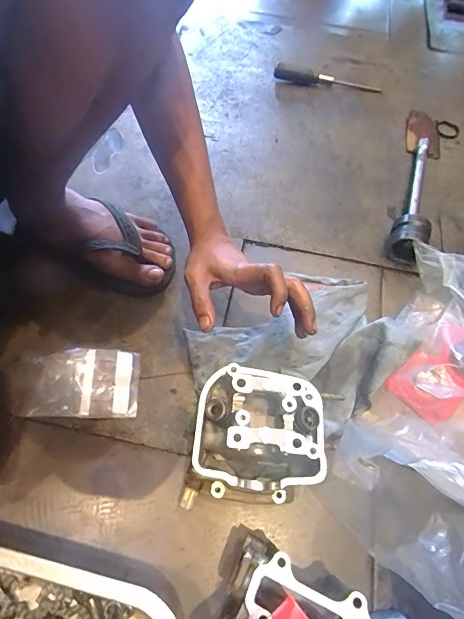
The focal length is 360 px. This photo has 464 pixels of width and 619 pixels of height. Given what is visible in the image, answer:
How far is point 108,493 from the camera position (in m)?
0.38

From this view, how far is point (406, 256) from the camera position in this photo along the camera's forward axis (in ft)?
1.65

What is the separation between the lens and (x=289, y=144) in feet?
2.12

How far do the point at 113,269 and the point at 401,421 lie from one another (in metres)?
0.38

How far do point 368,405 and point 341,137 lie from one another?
0.49m

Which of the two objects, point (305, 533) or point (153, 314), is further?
point (153, 314)

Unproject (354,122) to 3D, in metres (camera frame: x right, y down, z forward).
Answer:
(0.226, -0.345, 0.662)

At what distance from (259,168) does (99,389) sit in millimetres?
442

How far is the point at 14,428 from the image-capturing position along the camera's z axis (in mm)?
397

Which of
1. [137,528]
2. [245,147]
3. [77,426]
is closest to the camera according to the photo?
[137,528]

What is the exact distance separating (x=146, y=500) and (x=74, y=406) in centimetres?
12.5

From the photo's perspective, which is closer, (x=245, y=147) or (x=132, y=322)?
(x=132, y=322)

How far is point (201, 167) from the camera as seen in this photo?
40.3 centimetres

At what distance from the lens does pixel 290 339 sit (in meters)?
0.43

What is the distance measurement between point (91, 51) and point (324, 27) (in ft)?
3.11

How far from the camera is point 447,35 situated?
30.85 inches

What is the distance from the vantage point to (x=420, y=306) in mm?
488

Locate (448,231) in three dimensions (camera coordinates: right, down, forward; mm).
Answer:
(337, -122, 557)

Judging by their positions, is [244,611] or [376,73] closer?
[244,611]

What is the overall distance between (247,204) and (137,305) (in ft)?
0.78

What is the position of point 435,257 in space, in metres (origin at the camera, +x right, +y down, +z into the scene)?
(0.259, -0.066, 0.454)

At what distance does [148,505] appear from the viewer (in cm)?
37.5

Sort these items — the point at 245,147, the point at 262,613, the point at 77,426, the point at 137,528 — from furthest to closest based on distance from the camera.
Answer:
the point at 245,147 > the point at 77,426 > the point at 137,528 > the point at 262,613
